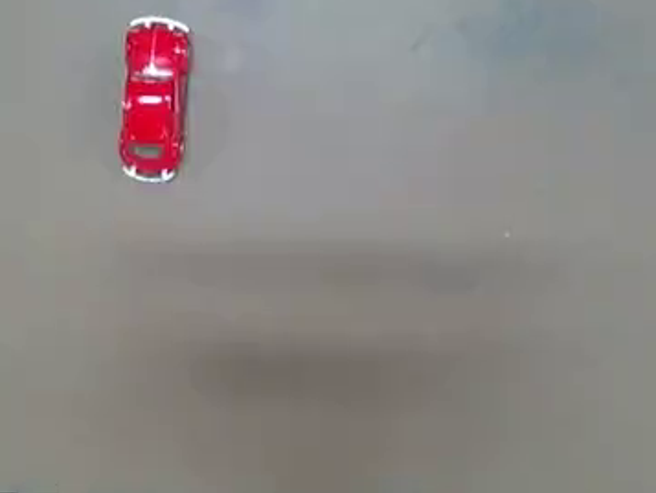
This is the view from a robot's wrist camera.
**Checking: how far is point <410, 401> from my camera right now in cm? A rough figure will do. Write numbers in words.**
fifty-eight centimetres

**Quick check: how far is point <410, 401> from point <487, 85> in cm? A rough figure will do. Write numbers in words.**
twenty-five centimetres

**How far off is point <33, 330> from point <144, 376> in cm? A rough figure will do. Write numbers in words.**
ten centimetres

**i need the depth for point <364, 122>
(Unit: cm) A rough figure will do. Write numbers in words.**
fifty-four centimetres

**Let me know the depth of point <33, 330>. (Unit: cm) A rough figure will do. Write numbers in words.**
fifty-five centimetres

